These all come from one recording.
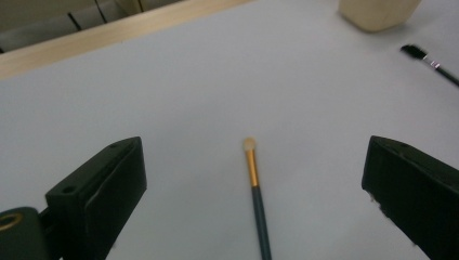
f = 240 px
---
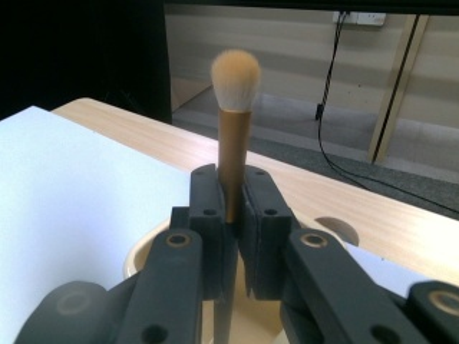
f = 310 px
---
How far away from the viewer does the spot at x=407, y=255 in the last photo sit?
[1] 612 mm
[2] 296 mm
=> 2
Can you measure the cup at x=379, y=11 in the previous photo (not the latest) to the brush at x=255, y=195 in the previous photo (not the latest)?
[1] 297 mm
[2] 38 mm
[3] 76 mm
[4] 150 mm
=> 1
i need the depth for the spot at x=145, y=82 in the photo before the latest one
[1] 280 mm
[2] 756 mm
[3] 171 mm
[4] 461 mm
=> 1
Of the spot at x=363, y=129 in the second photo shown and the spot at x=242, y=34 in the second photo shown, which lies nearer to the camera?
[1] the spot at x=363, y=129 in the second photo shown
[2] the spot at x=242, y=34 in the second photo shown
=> 2
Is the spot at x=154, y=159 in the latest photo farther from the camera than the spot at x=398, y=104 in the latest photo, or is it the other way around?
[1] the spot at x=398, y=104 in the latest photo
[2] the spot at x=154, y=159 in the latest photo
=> 1
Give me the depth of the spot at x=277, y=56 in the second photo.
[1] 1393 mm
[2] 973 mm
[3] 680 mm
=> 1
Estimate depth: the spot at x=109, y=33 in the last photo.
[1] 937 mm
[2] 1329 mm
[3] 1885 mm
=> 2
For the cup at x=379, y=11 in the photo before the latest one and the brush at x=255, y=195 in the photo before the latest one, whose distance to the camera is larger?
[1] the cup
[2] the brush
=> 1
